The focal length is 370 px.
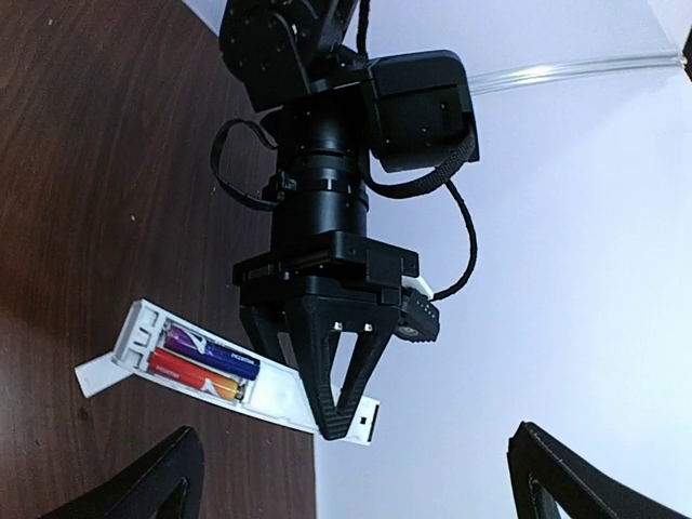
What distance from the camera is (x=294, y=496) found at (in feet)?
1.753

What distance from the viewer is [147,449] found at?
0.312 m

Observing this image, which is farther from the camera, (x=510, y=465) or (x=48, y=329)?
(x=48, y=329)

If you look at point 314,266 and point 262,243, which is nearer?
point 314,266

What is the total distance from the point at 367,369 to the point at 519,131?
66.5cm

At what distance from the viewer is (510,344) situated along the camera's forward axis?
0.578m

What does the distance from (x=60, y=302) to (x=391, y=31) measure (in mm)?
665

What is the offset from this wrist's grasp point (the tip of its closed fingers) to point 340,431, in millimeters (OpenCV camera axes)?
(-8, 38, 87)

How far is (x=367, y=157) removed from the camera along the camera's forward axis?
0.702ft

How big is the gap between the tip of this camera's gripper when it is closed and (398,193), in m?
0.142

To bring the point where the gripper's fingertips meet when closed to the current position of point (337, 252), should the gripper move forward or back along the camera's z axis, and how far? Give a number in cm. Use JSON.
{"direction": "forward", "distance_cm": 6.4}

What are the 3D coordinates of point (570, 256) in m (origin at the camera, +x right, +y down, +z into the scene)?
(0.389, -0.001, 0.574)

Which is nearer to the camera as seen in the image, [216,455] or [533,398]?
[216,455]

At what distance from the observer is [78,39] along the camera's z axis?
27.5cm

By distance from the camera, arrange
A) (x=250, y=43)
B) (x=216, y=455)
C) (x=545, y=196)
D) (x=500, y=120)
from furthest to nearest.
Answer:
(x=500, y=120)
(x=545, y=196)
(x=216, y=455)
(x=250, y=43)

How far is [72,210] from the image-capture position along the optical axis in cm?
28.1

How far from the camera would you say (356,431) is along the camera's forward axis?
0.193 meters

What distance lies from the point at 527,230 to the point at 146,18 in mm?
701

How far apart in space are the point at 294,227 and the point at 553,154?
2.093 feet

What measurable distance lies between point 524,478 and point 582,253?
610 millimetres

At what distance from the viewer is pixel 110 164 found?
32.6cm

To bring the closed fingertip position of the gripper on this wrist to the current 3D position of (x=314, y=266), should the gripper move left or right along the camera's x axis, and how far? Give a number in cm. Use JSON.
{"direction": "left", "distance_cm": 1.9}

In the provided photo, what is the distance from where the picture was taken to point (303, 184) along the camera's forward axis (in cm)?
19.7

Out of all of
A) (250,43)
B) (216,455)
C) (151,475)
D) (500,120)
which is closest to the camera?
(151,475)

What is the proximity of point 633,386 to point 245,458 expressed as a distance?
2.068 feet

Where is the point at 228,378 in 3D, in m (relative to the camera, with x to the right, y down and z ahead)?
(-0.054, 0.053, 0.149)

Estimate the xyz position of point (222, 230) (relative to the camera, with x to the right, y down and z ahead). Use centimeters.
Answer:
(-18.1, -3.7, 49.2)
